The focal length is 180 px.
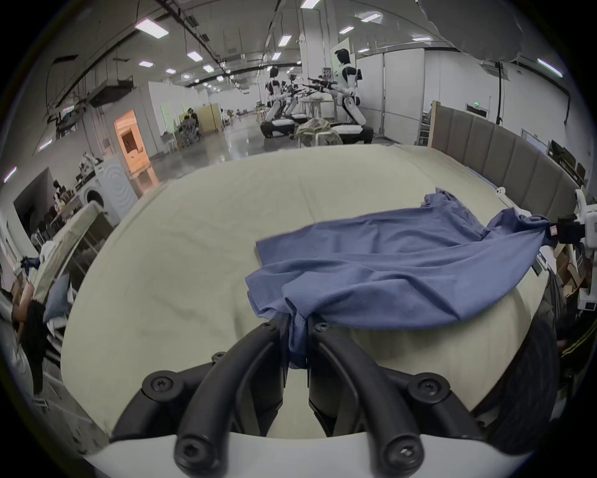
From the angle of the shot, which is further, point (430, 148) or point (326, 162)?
point (430, 148)

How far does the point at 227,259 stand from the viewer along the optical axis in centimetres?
34.6

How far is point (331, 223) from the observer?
1.210 ft

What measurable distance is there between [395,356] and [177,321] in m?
0.359

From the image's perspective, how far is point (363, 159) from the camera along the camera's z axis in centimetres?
72.8

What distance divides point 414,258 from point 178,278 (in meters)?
0.464

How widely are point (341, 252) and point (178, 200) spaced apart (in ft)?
2.176

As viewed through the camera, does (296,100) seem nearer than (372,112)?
No

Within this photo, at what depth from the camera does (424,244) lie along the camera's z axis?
0.979 feet

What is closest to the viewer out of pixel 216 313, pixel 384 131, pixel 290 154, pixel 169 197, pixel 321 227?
pixel 216 313

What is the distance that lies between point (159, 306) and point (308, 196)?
1.515ft

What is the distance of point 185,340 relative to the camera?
8.66 inches

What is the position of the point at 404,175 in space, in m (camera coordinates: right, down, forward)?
(0.415, -0.255, 0.588)

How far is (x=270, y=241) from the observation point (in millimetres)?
352

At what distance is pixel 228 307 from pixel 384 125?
3.798 meters

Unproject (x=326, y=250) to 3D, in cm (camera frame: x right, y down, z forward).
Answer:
(5.1, 1.8, 31.7)

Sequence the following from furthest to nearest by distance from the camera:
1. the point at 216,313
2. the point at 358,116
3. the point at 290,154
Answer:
1. the point at 358,116
2. the point at 290,154
3. the point at 216,313

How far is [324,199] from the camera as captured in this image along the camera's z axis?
477mm

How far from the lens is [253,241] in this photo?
378mm

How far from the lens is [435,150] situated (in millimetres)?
920

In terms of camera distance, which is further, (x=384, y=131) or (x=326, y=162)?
(x=384, y=131)

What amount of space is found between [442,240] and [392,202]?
0.694 feet

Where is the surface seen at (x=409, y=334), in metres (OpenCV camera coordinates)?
(0.169, 0.144, 0.209)
